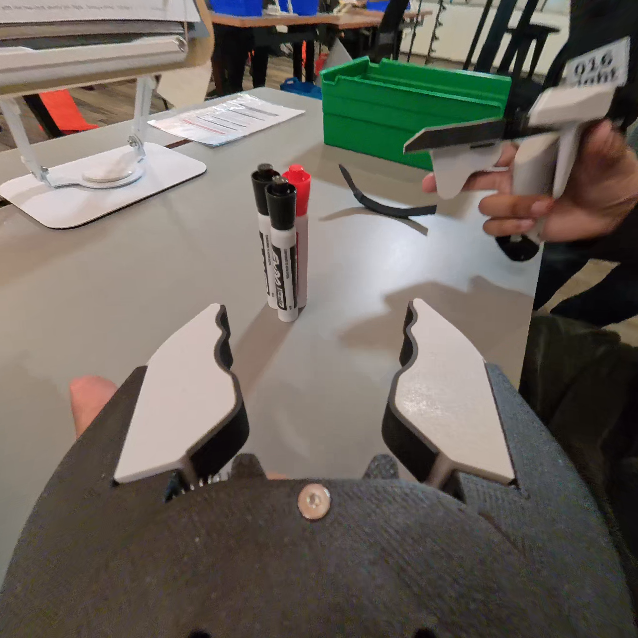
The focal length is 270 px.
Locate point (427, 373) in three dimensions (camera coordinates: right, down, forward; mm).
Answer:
(34, 17, 83)

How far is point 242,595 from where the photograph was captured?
4.0 centimetres

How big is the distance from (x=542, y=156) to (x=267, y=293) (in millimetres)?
250

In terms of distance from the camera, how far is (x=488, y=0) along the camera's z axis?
2.13 meters

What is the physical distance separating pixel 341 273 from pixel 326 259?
0.03 meters

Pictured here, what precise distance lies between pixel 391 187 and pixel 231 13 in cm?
237.8

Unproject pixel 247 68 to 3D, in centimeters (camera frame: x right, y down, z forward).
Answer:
(-95.4, -331.5, 354.8)

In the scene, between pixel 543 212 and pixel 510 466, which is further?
pixel 543 212

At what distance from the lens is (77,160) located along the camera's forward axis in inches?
15.95

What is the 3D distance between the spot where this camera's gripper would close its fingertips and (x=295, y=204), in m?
0.06

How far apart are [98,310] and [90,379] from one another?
0.419 feet

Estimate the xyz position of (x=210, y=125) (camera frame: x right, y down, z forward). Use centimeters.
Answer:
(-21.9, -39.3, 54.3)

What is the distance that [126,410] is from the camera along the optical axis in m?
0.07

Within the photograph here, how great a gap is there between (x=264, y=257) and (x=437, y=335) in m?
0.15

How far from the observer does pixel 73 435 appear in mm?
174

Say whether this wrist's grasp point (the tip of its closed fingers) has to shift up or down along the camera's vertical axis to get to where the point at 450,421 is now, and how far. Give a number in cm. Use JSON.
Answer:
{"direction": "down", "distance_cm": 3.5}

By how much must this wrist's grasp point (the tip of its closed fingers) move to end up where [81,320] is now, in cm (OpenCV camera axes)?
(-20.3, 1.0, 8.5)

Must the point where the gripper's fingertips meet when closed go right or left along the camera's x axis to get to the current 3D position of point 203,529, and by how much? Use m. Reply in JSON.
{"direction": "left", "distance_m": 0.018}

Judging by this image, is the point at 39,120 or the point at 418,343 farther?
the point at 39,120

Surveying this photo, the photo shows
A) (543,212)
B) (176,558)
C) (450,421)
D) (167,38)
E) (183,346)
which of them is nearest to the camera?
(176,558)

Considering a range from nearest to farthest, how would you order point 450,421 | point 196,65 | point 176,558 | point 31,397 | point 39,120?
point 176,558 < point 450,421 < point 31,397 < point 196,65 < point 39,120

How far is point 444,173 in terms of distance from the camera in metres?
0.25

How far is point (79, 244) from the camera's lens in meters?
0.29

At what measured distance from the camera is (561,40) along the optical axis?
146.96 inches

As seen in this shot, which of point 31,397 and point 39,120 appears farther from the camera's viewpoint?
point 39,120

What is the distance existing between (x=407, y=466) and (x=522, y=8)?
6.84 m

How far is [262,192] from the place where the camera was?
0.17 metres
